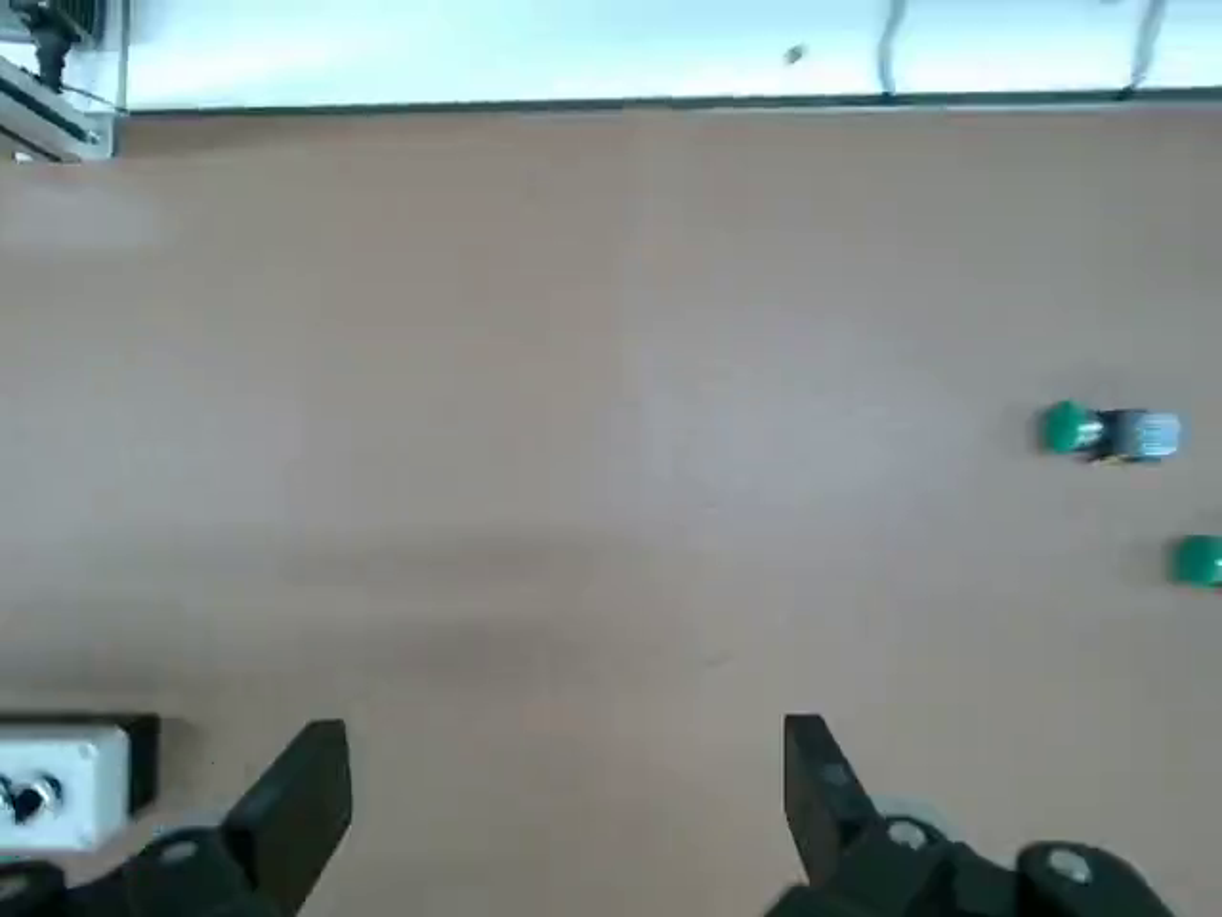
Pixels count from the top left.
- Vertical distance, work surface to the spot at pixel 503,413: 0 centimeters
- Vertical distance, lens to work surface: 59 centimeters
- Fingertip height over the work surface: 43 centimeters
